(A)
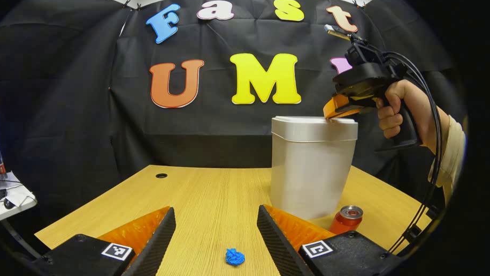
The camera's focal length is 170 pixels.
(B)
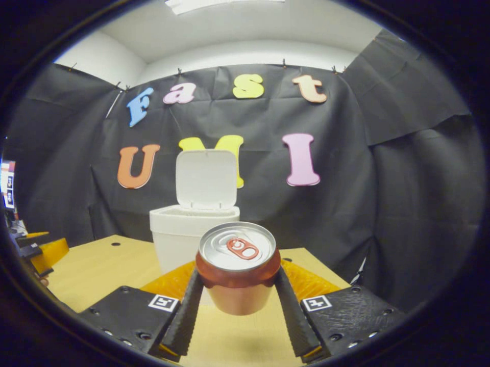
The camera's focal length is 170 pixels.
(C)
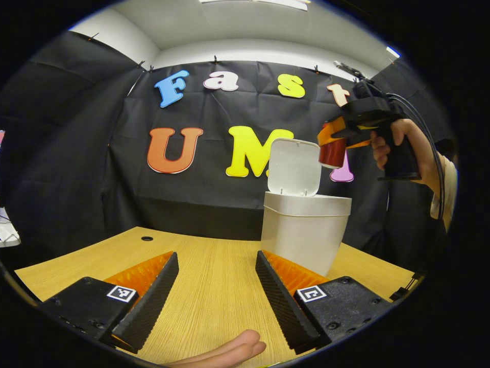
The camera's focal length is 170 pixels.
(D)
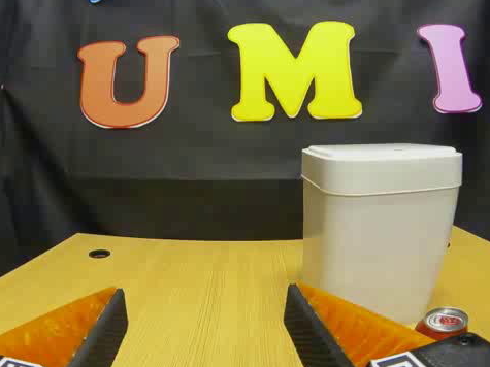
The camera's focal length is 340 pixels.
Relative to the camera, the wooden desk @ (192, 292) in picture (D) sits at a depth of 53 cm.
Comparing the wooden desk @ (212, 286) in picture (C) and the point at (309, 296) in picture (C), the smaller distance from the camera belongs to the point at (309, 296) in picture (C).
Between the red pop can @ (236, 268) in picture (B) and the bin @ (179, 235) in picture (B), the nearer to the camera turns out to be the red pop can.
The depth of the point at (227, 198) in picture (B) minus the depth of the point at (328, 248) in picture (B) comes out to -22 cm.
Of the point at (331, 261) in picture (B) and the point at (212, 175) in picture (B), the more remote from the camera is the point at (331, 261) in picture (B).
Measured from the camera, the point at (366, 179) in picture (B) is 70 cm away.
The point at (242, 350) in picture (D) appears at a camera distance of 38 cm.
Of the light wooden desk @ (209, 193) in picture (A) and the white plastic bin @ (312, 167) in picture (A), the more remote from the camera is the light wooden desk.
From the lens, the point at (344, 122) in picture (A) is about 33 cm away.
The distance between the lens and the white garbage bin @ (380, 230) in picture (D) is 36 cm.
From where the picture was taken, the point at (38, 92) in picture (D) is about 81 cm away.
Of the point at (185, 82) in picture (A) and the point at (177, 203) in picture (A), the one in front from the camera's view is the point at (177, 203) in picture (A).
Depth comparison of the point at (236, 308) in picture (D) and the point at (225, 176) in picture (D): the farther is the point at (225, 176) in picture (D).
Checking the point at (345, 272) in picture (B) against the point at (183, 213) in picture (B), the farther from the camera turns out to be the point at (345, 272) in picture (B).
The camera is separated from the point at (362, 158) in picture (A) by 84 cm.
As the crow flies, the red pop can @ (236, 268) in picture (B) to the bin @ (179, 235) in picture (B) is 25 cm.
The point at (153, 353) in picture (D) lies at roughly 36 cm from the camera.
